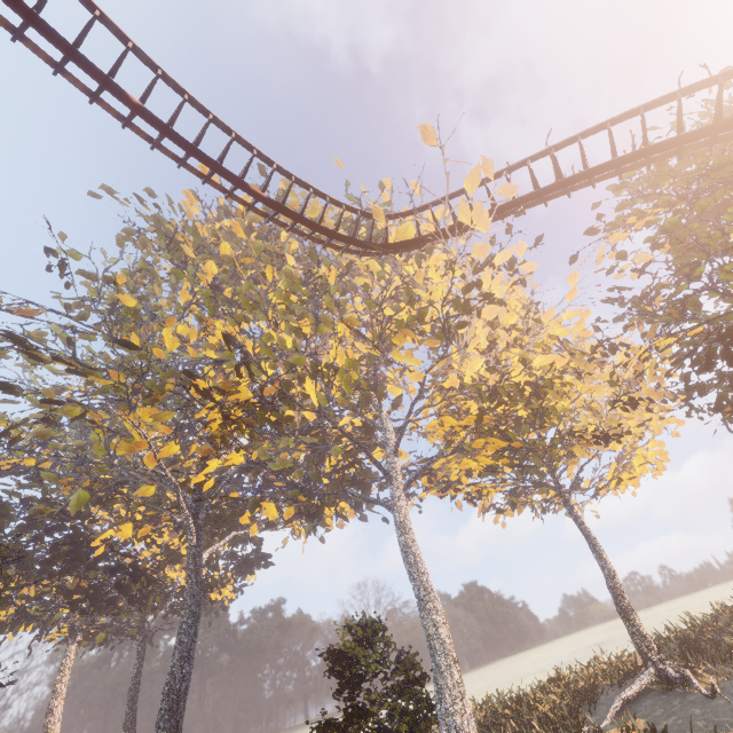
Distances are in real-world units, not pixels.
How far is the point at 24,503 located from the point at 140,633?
47.1 ft

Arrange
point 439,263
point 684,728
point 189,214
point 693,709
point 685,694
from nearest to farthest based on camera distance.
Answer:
point 684,728 < point 693,709 < point 685,694 < point 439,263 < point 189,214

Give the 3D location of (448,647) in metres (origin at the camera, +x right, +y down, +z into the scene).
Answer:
(3.22, 11.07, 14.43)

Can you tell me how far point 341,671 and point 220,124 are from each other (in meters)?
21.8

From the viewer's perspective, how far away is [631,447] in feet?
77.2

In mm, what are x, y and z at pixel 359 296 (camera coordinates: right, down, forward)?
(-537, -5078, 26422)

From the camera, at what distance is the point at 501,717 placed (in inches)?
684

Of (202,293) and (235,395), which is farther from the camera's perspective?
(235,395)

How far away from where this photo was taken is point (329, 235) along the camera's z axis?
16.5 m

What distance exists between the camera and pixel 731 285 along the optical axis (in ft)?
39.3

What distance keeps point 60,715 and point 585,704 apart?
39063mm

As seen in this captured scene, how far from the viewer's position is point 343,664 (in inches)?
593

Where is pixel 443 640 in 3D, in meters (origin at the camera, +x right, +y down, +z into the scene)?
(3.08, 10.92, 14.59)

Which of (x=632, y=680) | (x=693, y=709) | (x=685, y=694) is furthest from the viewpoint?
(x=632, y=680)

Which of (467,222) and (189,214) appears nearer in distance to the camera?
(467,222)

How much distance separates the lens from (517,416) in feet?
73.7

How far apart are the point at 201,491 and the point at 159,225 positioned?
20573mm

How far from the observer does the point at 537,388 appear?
19.2 m

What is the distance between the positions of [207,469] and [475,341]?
15.5 m

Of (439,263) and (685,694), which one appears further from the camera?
(439,263)

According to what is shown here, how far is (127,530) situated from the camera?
26.1 metres

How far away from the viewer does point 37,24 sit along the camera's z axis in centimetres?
946

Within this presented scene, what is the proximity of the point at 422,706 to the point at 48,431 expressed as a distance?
2151cm
